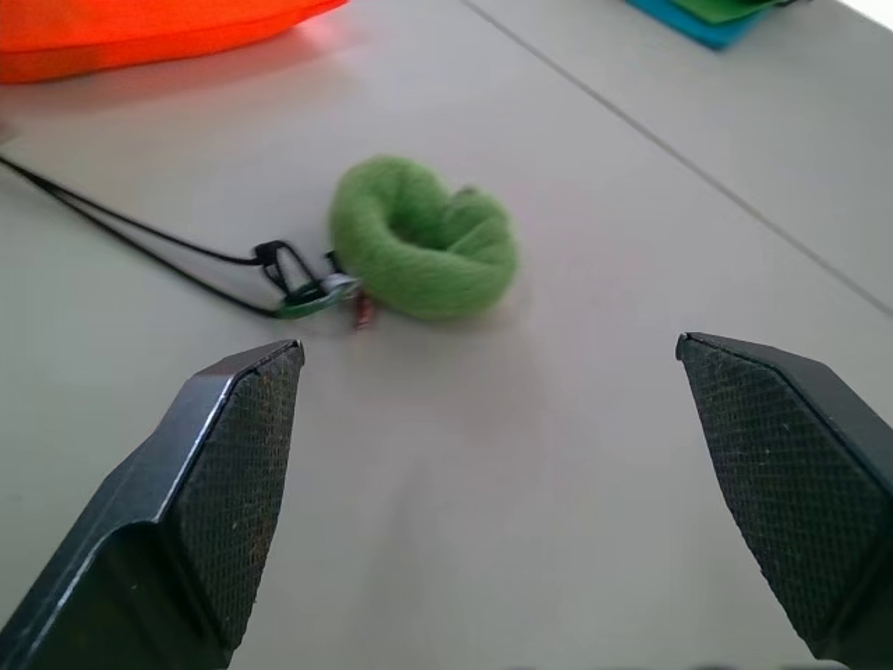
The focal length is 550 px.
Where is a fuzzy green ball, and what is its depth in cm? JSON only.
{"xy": [433, 251], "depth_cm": 17.2}
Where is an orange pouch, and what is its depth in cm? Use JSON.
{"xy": [50, 38], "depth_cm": 19.1}
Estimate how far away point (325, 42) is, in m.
0.27
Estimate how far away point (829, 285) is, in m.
0.25
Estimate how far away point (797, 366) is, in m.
0.07
